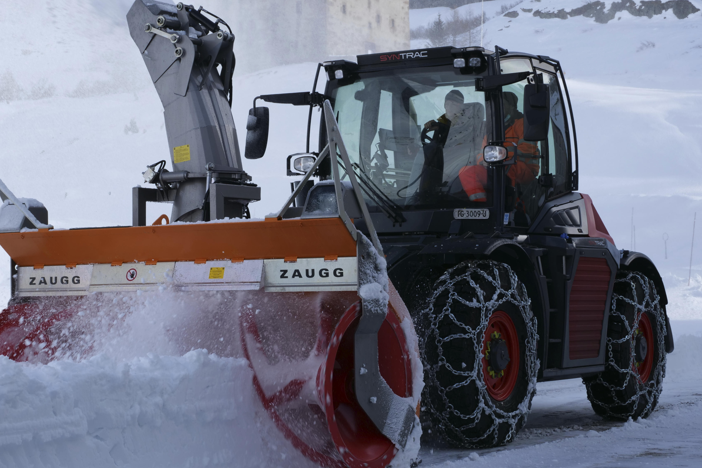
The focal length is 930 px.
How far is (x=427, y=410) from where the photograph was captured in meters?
4.96

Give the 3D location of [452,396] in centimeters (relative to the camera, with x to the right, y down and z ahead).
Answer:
(53, 85, 487)

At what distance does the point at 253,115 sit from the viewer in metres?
5.96

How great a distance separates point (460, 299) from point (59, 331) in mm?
2221

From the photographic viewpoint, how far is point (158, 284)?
16.0 ft

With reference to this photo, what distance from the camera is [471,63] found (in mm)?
5604

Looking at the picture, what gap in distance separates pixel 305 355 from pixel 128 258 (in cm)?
122

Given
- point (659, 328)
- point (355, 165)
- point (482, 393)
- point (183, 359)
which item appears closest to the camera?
point (183, 359)

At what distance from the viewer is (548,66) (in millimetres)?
6282

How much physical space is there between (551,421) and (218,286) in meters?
2.94

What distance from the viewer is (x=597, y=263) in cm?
627

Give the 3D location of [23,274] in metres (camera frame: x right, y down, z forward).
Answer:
(-1.92, 0.24, 5.44)

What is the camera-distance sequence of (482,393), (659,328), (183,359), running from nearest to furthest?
1. (183,359)
2. (482,393)
3. (659,328)

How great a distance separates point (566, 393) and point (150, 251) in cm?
464

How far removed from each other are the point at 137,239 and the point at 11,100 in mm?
48153

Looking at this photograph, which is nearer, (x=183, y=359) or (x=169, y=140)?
(x=183, y=359)

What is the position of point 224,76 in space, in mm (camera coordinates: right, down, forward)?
(-889, -1105, 6533)

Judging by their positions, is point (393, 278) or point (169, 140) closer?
point (393, 278)

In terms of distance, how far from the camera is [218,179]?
6222 millimetres

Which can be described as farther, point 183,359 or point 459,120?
point 459,120

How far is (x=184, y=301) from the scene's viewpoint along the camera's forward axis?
4778mm

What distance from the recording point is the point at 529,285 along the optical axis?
5.58m

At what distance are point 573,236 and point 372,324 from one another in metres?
2.33
